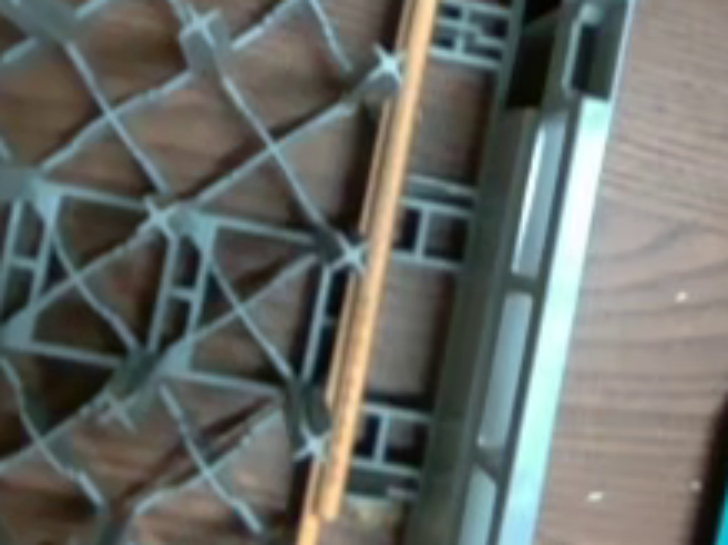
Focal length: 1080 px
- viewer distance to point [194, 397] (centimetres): 37.4
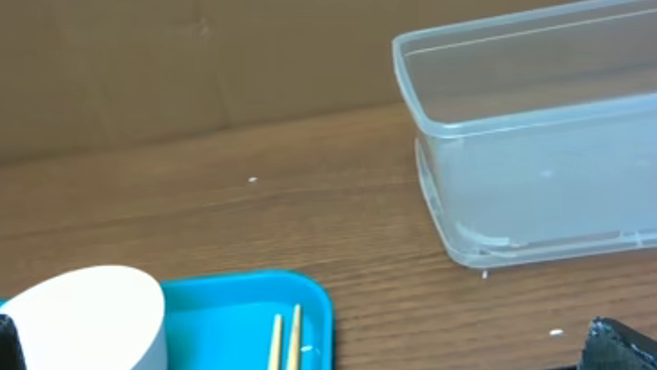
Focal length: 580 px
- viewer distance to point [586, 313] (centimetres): 33.9
